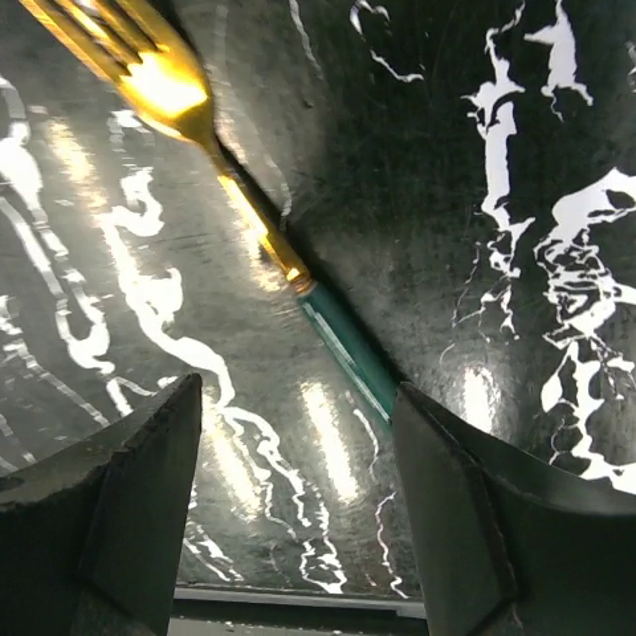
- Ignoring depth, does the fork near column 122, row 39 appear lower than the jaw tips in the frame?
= No
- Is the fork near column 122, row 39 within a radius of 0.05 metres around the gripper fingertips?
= No
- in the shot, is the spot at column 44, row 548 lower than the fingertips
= Yes
